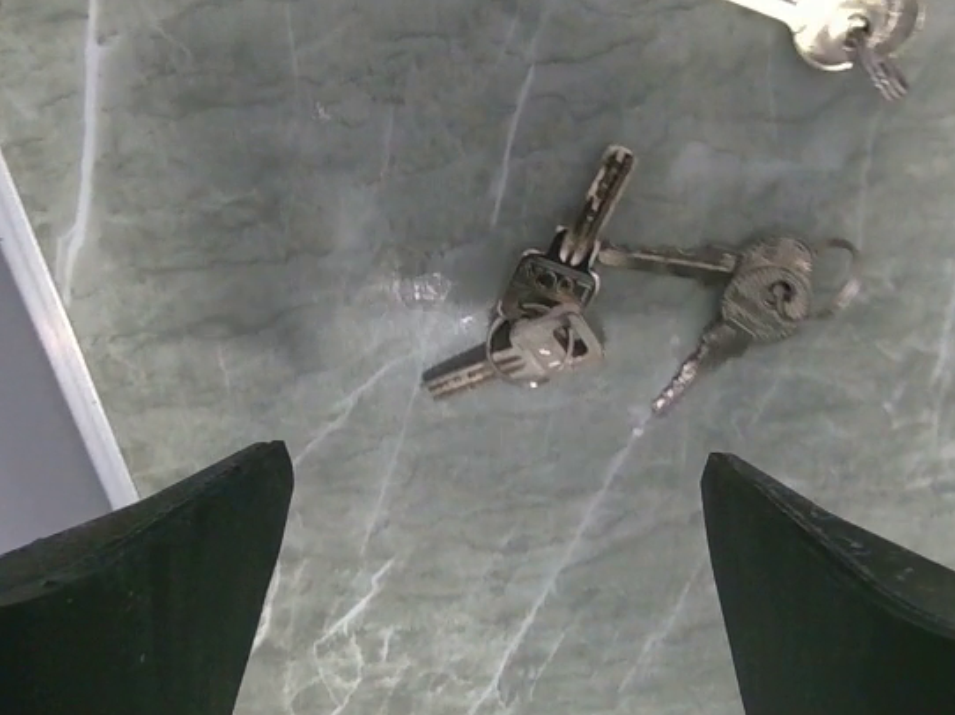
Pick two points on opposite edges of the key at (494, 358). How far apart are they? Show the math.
Real size ≈ 4.0 cm
Endpoints: (423, 375), (596, 335)
Size in pixels = √((596 - 423)² + (375 - 335)²) = 178 px
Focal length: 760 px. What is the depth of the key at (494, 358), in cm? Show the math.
Depth = focal length · real size / size in pixels = 760 · 4.0 / 178 = 17.1 cm
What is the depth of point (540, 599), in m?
0.21
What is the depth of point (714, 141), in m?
0.14
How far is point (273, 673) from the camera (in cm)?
22.8
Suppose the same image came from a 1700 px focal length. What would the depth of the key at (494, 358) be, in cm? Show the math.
Depth = focal length · real size / size in pixels = 1700 · 4.0 / 178 = 38.2 cm
